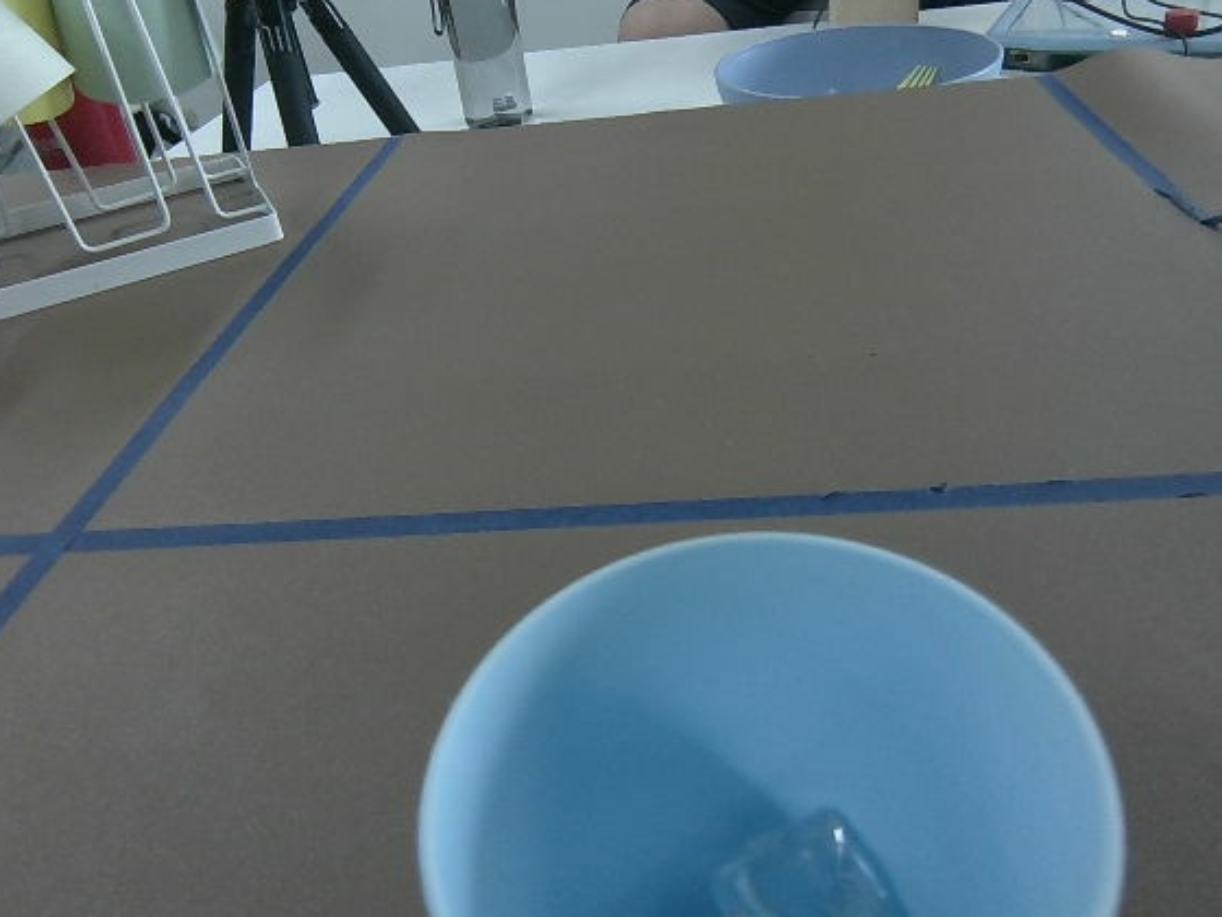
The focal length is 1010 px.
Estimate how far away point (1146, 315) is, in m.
0.360
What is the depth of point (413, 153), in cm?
61.9
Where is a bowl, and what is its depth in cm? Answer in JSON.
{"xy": [847, 60], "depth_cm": 79.0}
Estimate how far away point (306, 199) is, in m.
0.570
